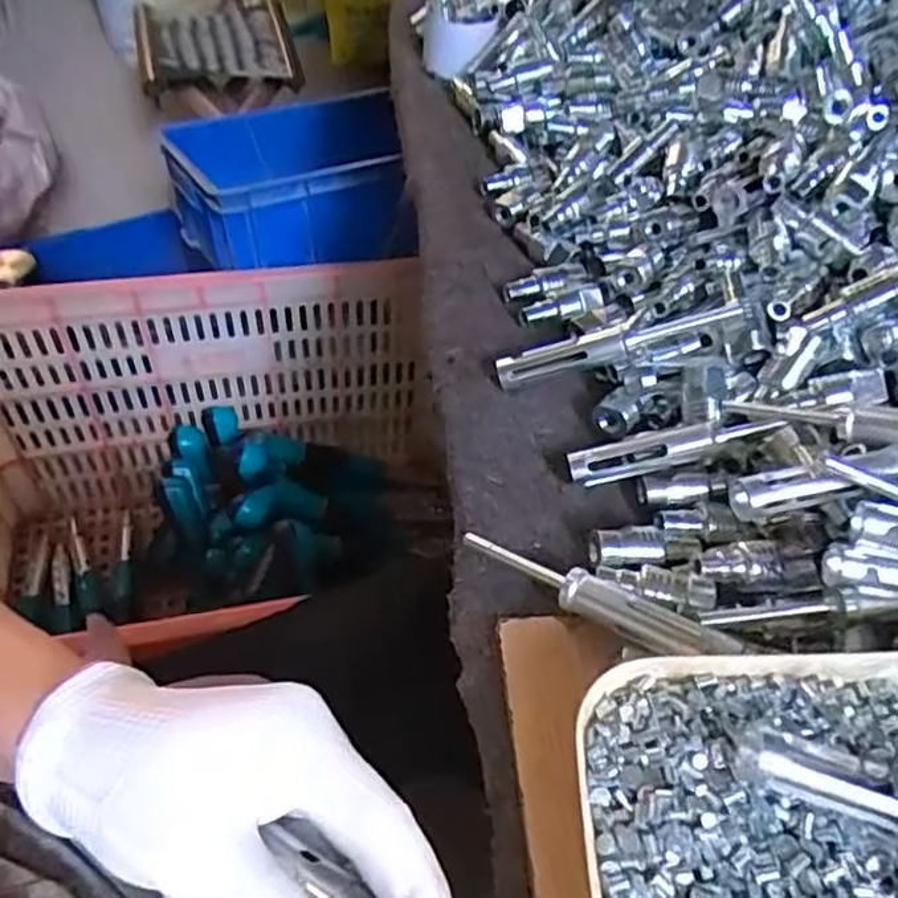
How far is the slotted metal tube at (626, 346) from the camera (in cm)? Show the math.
Edge pixels: (497, 378), (756, 304)
True span ≈ 14.9 cm
Apparent span = √((756 - 497)² + (378 - 304)²) = 269 px
Focal length ≈ 760 px
Distance = focal length · true span / apparent span = 760 · 14.9 / 269 = 42.1 cm
